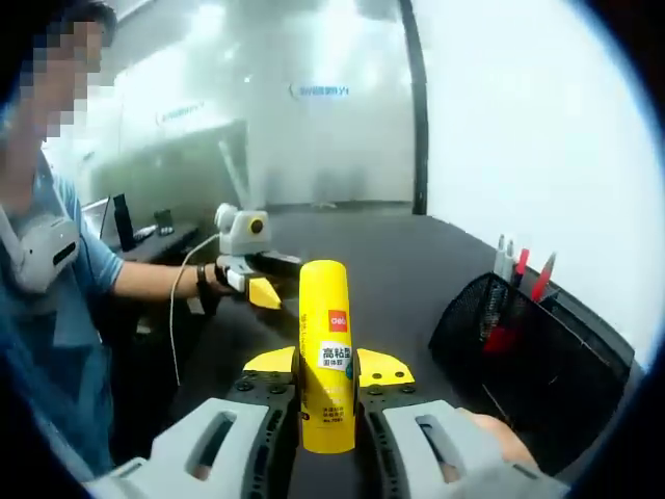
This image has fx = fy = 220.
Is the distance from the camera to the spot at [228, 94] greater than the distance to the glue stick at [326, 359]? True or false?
true

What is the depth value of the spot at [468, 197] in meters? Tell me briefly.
I'd estimate 0.616 meters.

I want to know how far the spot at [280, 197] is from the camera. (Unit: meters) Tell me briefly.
I'd say 0.874 meters.

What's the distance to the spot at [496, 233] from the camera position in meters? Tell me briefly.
Maybe 0.506 meters.

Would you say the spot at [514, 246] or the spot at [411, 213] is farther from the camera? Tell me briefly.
The spot at [411, 213] is further.

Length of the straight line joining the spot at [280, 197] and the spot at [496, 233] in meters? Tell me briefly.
About 0.799 meters.

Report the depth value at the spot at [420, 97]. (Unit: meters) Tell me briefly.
Around 0.725 meters.

